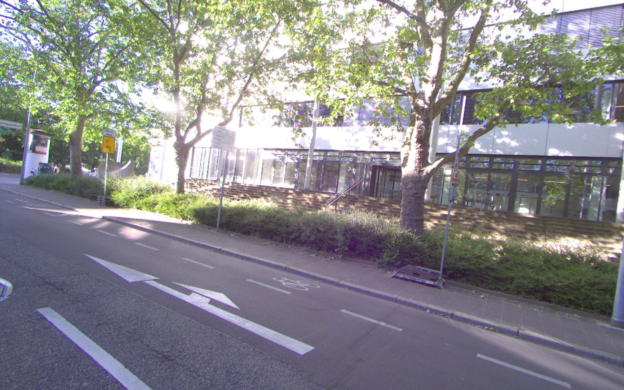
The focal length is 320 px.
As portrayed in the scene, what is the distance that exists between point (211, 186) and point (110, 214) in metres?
11.1

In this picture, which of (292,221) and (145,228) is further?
(145,228)

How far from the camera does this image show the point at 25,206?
1253 cm

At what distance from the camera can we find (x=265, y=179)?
1117 inches

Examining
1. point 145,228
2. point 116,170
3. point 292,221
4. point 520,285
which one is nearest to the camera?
point 520,285

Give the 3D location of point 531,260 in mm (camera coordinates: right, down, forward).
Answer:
(4971, 1238, 7321)

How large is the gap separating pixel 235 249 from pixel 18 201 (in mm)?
11926

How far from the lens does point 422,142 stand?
8.58 metres

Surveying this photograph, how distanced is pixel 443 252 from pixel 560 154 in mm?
13742

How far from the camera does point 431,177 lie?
28.4 feet

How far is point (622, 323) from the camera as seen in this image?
5.70 metres

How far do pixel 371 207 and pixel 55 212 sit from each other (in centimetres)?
1358

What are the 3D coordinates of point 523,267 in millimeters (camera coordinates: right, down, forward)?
(4763, 1383, 7258)

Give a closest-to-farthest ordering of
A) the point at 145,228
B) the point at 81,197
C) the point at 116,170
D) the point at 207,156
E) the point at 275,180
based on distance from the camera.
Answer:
1. the point at 145,228
2. the point at 81,197
3. the point at 116,170
4. the point at 275,180
5. the point at 207,156

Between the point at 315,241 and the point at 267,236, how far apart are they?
191 cm

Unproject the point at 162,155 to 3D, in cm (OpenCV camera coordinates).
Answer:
(-1682, -514, 3560)

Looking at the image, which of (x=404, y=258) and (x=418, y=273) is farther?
(x=404, y=258)

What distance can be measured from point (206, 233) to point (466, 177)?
76.2 ft

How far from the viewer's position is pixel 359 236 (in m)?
8.77

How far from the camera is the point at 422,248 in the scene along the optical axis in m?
7.87

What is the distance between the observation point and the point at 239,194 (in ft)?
68.9

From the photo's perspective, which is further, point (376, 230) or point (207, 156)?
point (207, 156)

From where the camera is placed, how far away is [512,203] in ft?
59.2
